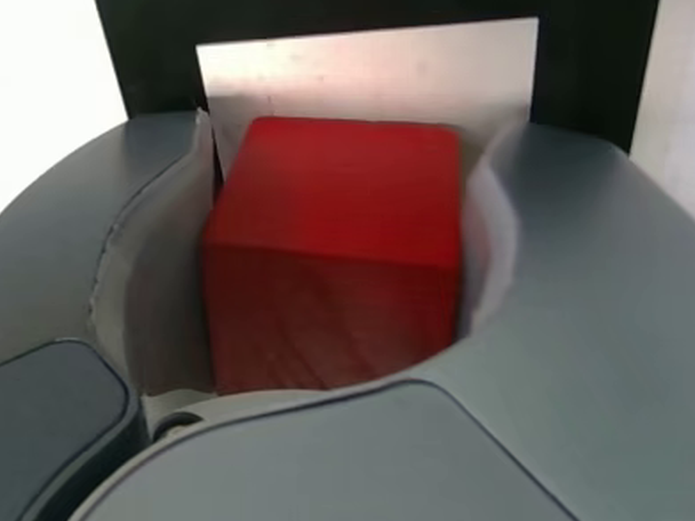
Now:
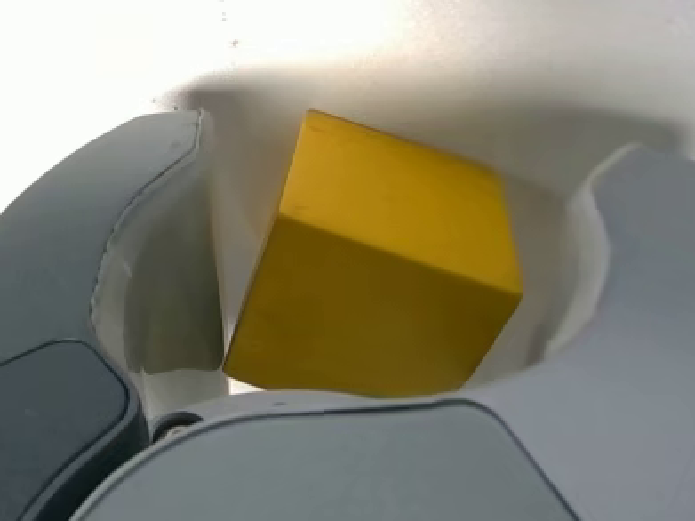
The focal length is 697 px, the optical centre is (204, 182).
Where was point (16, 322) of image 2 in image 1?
on the gripper
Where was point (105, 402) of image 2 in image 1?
on the gripper
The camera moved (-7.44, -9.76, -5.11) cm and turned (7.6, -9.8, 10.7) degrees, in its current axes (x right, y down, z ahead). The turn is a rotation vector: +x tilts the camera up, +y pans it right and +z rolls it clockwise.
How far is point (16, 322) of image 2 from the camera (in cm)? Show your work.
Same point in image 1: it moves with the camera, so can't triangulate
Depth: about 7.8 cm
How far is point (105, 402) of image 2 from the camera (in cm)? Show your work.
Same point in image 1: it moves with the camera, so can't triangulate
Depth: about 6.9 cm
